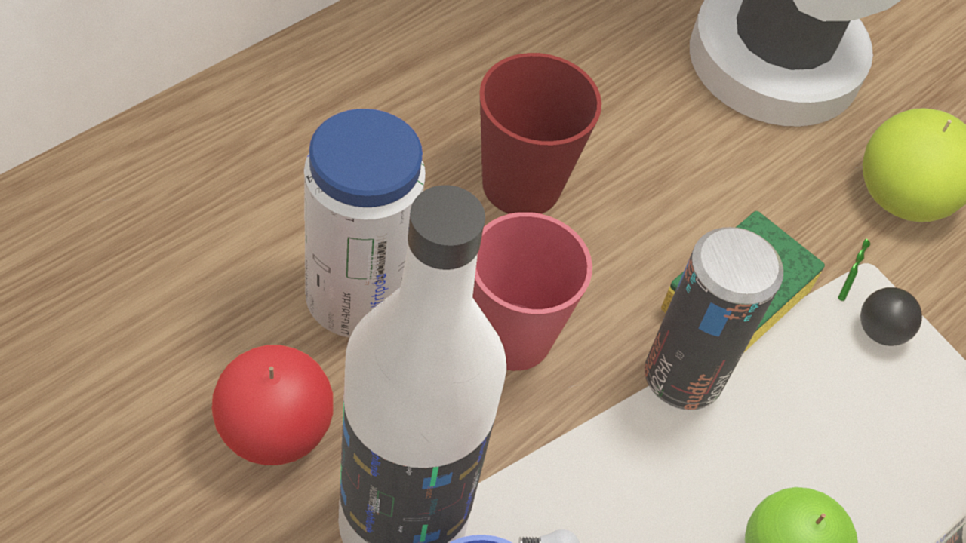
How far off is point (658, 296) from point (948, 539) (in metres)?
0.256

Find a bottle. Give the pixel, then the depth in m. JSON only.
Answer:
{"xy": [421, 387], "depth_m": 0.558}

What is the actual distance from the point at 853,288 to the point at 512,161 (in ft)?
0.855

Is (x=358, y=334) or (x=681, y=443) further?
(x=681, y=443)

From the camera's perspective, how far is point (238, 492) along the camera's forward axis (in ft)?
2.440

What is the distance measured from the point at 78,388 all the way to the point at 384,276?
202mm

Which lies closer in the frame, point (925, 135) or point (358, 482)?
point (358, 482)

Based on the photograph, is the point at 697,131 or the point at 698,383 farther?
the point at 697,131

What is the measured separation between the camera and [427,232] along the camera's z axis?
1.617 feet

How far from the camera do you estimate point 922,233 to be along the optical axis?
91.6 centimetres

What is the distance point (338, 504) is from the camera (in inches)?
29.38

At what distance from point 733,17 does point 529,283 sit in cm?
30.3

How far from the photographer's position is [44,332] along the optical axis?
79.0 centimetres

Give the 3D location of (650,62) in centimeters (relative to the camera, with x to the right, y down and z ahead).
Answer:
(13.1, -16.3, 98.4)

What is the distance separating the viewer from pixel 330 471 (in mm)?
758

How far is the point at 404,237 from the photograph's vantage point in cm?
73.5

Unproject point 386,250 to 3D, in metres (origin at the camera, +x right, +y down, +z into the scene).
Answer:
(-0.056, -0.012, 0.733)

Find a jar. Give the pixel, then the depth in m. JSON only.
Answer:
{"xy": [358, 213], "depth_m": 0.701}

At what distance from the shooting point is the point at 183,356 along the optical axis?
2.596 feet
